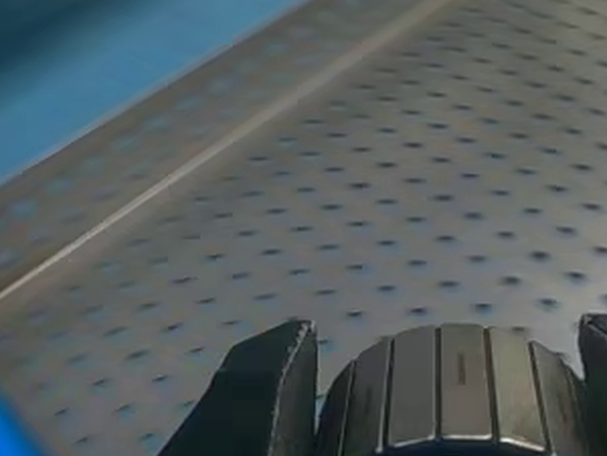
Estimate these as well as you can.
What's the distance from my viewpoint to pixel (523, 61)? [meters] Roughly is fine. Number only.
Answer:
0.35
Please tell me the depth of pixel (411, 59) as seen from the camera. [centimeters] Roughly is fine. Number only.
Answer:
36
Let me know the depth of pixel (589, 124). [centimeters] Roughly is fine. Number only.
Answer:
31
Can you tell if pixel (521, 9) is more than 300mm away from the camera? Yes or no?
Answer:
yes
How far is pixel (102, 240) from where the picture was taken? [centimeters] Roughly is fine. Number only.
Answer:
32
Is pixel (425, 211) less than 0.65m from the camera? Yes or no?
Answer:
yes
